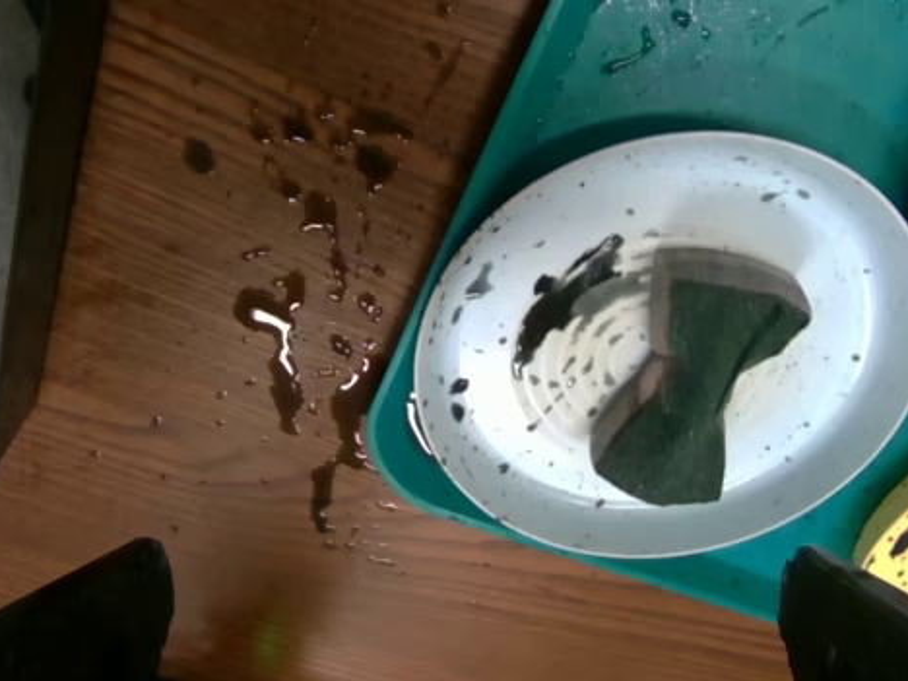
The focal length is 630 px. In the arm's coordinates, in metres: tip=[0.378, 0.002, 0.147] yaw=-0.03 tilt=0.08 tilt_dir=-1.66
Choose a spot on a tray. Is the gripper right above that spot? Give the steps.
Tray: at (848, 76)
Where the gripper would land: (478, 245)
Offset right in the image: about 0.115 m
Offset up in the image: about 0.053 m
Image right, in the arm's axes = (cos(yaw), sin(yaw)) = (cos(-0.03), sin(-0.03)) = (1.000, -0.030)
Image up, in the arm's axes = (-sin(yaw), cos(yaw)) = (0.030, 1.000)
Move = offset right * image right + offset up * image up = 0.115 * (1.000, -0.030) + 0.053 * (0.030, 1.000) = (0.117, 0.050) m
Target = tip + move = (0.378, 0.002) + (0.117, 0.050) = (0.495, 0.052) m
Length of the move = sqrt(0.117^2 + 0.050^2) = 0.127 m
Lined up (within 0.02 m)? 0.127 >= 0.02, so no
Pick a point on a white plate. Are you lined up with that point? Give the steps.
White plate: at (736, 193)
Where the gripper would land: (478, 245)
Offset right in the image: about 0.088 m
Offset up in the image: about 0.017 m
Image right, in the arm's axes = (cos(yaw), sin(yaw)) = (cos(-0.03), sin(-0.03)) = (1.000, -0.030)
Image up, in the arm's axes = (-sin(yaw), cos(yaw)) = (0.030, 1.000)
Move = offset right * image right + offset up * image up = 0.088 * (1.000, -0.030) + 0.017 * (0.030, 1.000) = (0.089, 0.014) m
Target = tip + move = (0.378, 0.002) + (0.089, 0.014) = (0.467, 0.016) m
Length of the move = sqrt(0.089^2 + 0.014^2) = 0.090 m
Lined up (within 0.02 m)? 0.090 >= 0.02, so no
